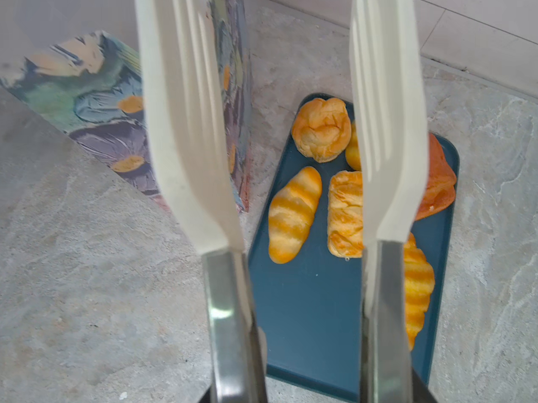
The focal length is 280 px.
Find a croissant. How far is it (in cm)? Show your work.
Location: (295, 202)
Opposite edges: (276, 262), (304, 167)
Span in pixels = √((304 - 276)² + (262 - 167)²) = 99 px
Actual span ≈ 12.6 cm
Distance from the camera = focal length · actual span / span in pixels = 280 · 12.6 / 99 = 35.6 cm
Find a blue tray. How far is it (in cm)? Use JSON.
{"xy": [306, 293], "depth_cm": 38.3}
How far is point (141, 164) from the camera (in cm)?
25.7
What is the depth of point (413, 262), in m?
0.367
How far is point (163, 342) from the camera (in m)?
0.352
